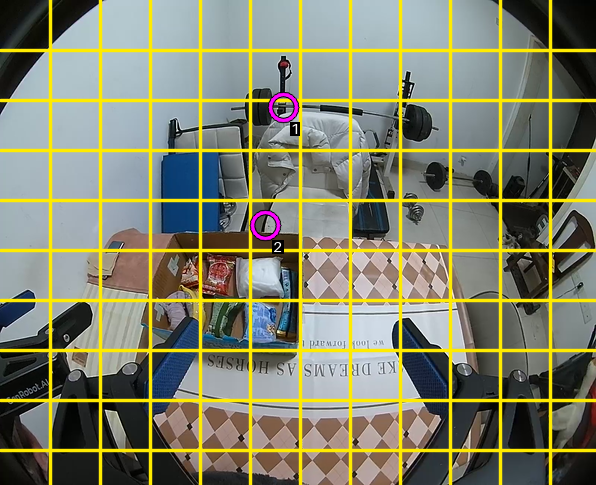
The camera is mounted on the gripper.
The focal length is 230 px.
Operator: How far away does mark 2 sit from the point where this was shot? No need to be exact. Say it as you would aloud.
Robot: one hundred thirteen centimetres
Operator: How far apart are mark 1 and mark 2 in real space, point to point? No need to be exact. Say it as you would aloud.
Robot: one hundred seventeen centimetres
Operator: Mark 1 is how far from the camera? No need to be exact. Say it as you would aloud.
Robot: one hundred sixty centimetres
